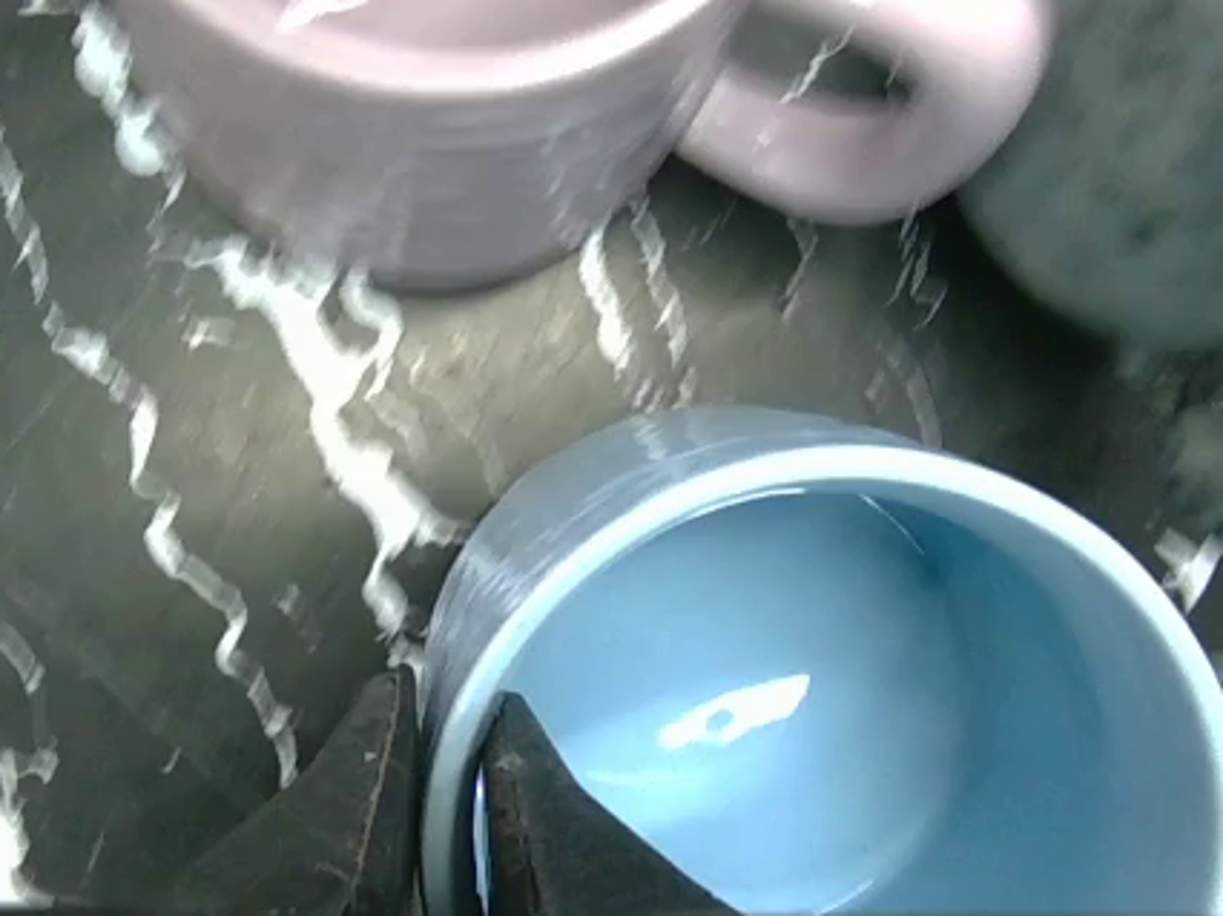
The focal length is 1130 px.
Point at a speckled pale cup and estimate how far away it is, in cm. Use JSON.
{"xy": [420, 73], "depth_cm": 11.8}
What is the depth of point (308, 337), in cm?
20.3
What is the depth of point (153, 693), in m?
0.21
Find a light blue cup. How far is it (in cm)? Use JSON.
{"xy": [854, 670], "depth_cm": 18.6}
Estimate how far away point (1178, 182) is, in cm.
14.5
